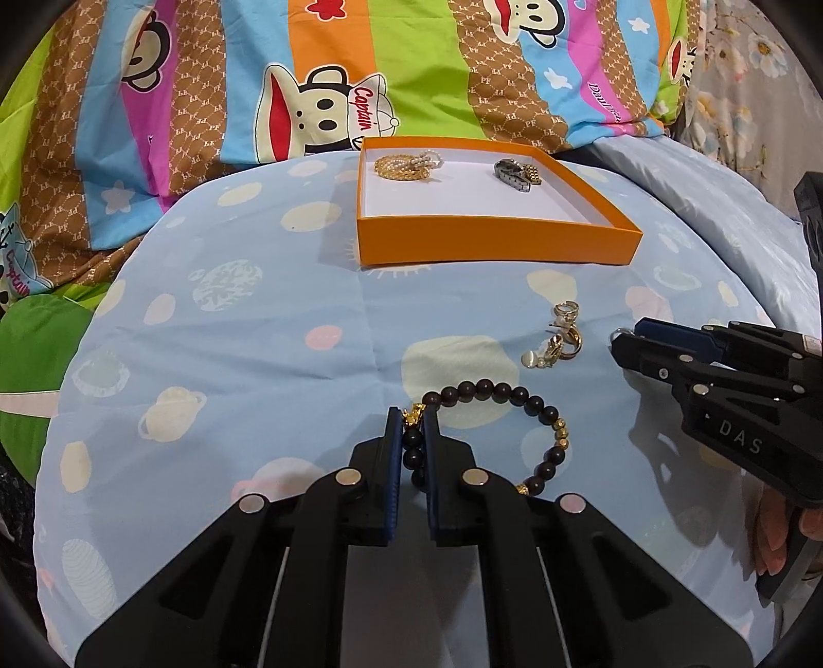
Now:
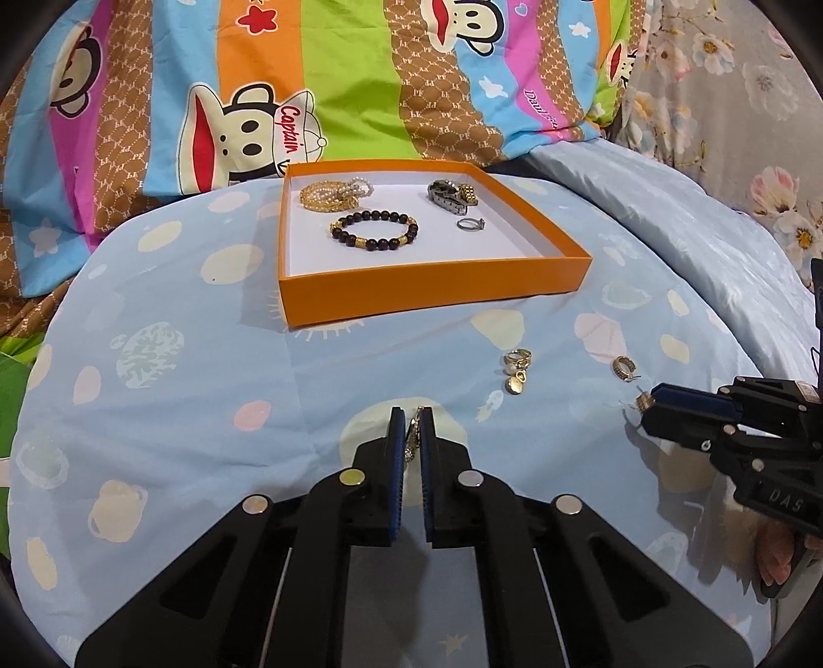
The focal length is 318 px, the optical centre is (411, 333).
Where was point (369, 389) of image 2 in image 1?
[430, 320]
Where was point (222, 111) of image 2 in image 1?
[298, 89]
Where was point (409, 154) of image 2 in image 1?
[478, 136]
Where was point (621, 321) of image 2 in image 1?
[669, 298]
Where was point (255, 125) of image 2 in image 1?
[330, 103]
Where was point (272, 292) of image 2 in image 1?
[348, 239]
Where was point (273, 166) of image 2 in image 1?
[348, 141]
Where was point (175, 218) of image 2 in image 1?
[254, 180]
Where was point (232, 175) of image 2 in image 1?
[308, 148]
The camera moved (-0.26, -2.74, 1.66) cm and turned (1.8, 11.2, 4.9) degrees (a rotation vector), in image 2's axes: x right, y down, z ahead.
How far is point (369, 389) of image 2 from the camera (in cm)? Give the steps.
In image 1: (430, 320)
Lens distortion: small
Corrected for the turn = (430, 320) rotated by (-1.8, -11.2, -4.9) degrees = (367, 331)
Parallax in y = 331 - 389 = -58 px
Pixels from centre = 331 - 333 = -2 px
Depth = (focal length · move down - pixels from centre · move ahead) / parallax = (318 · (-2.74) - (-2) · 1.66) / (-58) = (-871.32 - (-3.32)) / (-58) = -868 / (-58) = 15.0 cm
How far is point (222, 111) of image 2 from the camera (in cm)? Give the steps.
In image 1: (298, 89)
Lens distortion: too large to triangulate
Depth by eye ≈ 27.9 cm
